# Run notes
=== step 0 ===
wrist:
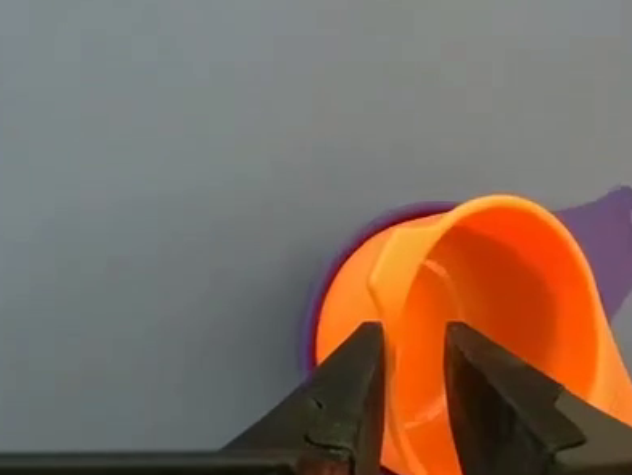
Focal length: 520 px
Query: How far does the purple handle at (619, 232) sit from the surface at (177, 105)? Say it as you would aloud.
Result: twenty centimetres
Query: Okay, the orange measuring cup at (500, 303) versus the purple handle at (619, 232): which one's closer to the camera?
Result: the orange measuring cup
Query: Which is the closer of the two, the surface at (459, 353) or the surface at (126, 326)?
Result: the surface at (459, 353)
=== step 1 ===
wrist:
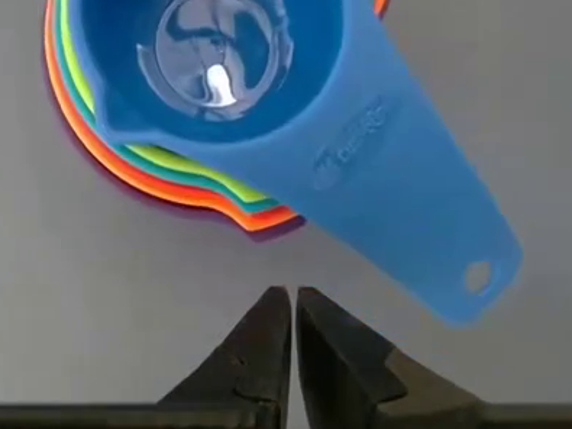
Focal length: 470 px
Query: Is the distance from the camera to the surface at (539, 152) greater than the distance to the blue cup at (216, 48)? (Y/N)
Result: Y
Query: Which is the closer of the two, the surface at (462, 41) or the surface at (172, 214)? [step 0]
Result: the surface at (172, 214)
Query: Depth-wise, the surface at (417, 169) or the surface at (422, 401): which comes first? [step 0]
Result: the surface at (422, 401)
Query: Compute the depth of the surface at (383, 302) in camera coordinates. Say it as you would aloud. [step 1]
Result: twenty centimetres
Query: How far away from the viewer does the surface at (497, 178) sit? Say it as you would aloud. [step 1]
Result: twenty centimetres
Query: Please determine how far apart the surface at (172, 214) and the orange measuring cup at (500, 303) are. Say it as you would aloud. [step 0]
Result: twelve centimetres
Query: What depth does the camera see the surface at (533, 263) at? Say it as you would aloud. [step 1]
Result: twenty centimetres
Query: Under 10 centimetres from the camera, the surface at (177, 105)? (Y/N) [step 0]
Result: N
